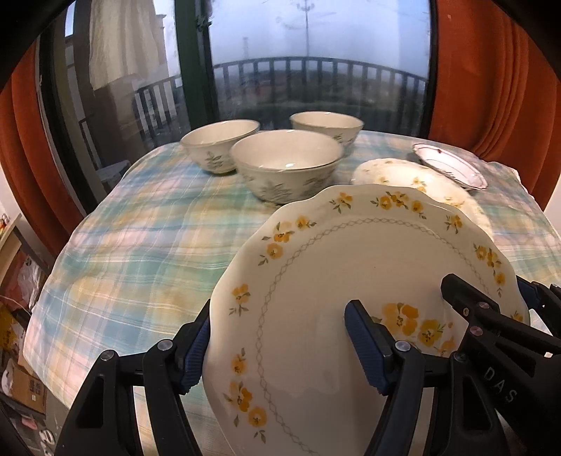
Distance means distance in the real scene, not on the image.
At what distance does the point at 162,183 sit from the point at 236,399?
0.360 m

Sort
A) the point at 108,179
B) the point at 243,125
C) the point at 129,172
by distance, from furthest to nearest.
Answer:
the point at 108,179
the point at 129,172
the point at 243,125

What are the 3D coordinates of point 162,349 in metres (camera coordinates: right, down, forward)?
(-0.047, 0.041, 0.067)

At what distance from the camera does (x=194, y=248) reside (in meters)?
0.218

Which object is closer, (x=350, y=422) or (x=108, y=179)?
(x=350, y=422)

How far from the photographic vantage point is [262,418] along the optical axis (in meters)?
0.074

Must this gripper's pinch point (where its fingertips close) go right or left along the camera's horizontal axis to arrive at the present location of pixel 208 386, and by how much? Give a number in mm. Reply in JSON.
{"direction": "left", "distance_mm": 31}

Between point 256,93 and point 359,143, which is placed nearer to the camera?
point 359,143

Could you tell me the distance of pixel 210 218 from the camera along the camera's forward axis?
0.251 metres

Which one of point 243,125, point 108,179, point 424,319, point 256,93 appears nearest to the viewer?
point 424,319

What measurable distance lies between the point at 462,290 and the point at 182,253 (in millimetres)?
246

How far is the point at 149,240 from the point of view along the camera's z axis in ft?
0.750

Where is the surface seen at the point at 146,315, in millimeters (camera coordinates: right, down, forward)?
(-127, 66, 163)

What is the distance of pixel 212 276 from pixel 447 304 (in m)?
0.195

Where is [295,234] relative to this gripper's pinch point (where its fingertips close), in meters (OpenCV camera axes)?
(0.008, -0.041, 0.000)

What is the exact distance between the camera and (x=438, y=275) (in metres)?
0.120

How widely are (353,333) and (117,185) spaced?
496mm

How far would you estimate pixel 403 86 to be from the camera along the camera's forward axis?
475 mm

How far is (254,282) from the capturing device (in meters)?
0.112

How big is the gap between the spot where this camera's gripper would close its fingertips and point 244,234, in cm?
11.6

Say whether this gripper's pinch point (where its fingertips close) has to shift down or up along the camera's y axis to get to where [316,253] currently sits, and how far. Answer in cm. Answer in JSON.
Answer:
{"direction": "up", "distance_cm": 2.9}

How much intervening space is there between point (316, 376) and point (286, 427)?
31 mm

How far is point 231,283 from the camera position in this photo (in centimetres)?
10.4

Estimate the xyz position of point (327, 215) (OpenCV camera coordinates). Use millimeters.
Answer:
(29, -19, 139)

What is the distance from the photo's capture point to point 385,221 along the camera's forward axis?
0.461 ft

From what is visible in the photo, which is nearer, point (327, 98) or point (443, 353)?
point (443, 353)

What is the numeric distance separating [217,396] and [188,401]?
0.081 meters
